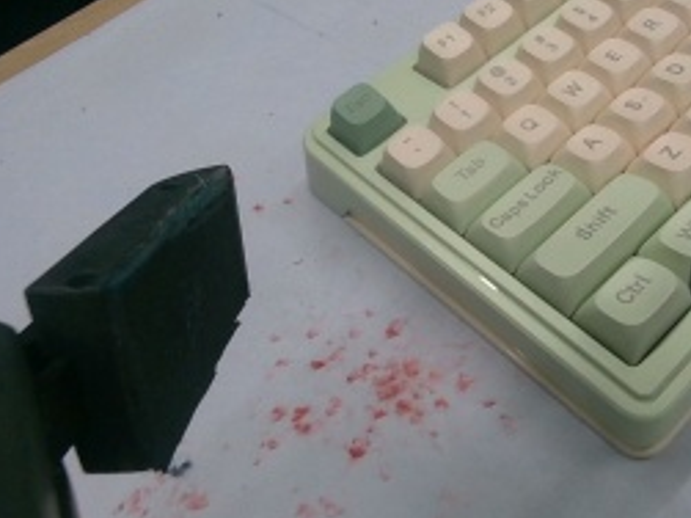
how far between pixel column 320, row 59 and pixel column 161, row 45
Report lengths in centimeters.
11.1
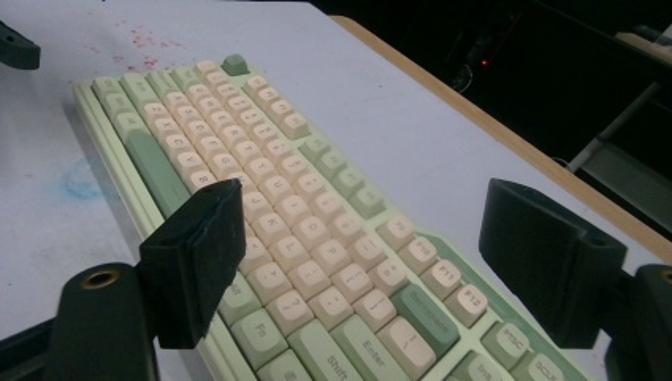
how far between pixel column 252, row 56 and pixel column 195, row 146
Report lengths in centimeters.
21.0
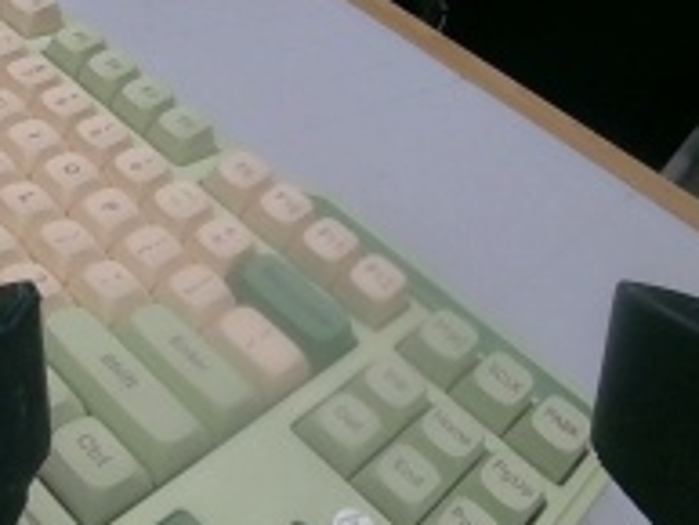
how far between pixel column 280, row 153 and pixel column 555, row 95
Report lengths in centimeters.
165.5
